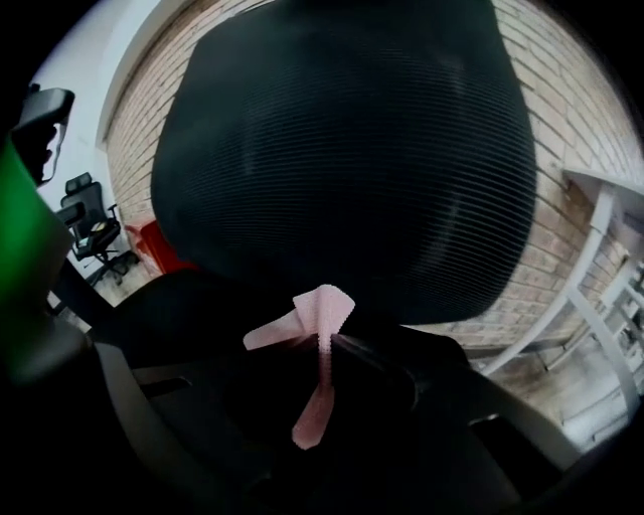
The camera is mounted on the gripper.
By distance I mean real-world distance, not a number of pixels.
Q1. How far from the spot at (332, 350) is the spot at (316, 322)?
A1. About 2.6 centimetres.

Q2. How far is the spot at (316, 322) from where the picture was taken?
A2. About 11.6 centimetres.

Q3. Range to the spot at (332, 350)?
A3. About 10.0 centimetres.

